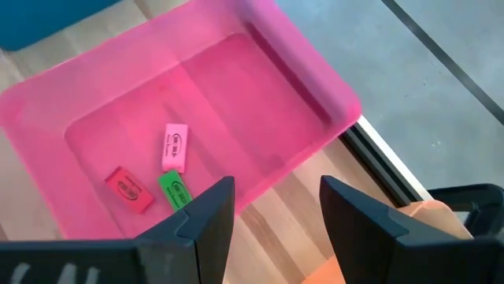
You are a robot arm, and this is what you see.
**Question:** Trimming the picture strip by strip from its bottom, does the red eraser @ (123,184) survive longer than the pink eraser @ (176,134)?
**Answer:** no

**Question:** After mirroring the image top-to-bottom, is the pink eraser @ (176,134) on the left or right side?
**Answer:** left

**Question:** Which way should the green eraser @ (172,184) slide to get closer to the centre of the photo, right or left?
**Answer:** right

